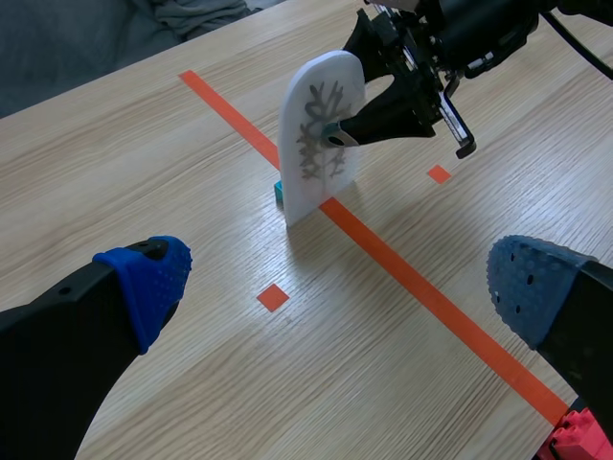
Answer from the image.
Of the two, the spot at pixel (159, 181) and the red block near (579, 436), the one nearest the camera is the red block near (579, 436).
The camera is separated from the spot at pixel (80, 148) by 42cm.
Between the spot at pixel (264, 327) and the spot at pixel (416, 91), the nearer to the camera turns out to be the spot at pixel (416, 91).
